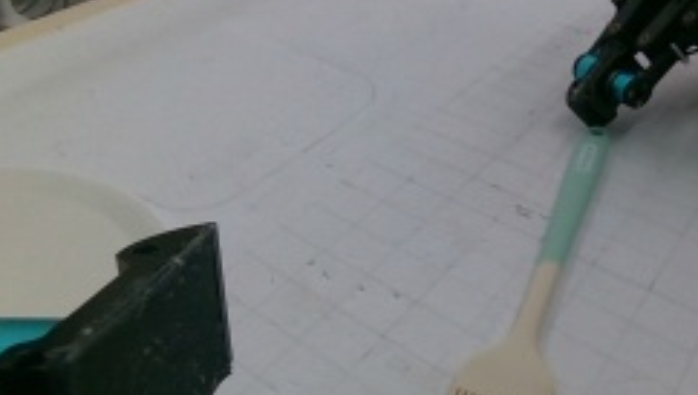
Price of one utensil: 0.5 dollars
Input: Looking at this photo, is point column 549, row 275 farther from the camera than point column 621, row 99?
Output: No
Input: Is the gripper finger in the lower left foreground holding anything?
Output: No, it doesn't appear to be holding anything.
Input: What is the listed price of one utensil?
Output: One utensil is listed at 0.5 dollars.
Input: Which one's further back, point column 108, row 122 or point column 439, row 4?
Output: Point column 439, row 4
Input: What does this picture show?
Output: It shows a utensil with a green handle lying on a white gridded surface, with black robotic parts nearby.
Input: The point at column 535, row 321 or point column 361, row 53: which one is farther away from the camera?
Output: Point column 361, row 53
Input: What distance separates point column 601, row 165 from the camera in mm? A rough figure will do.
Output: 293 mm
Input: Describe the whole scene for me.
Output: A white work surface marked with faint grid lines holds a utensil with a mint green handle and a cream-colored head. A black robotic part with blue pieces is at the end of the handle in the upper right. On the left, a dark gripper finger sits in front of a pale round object.
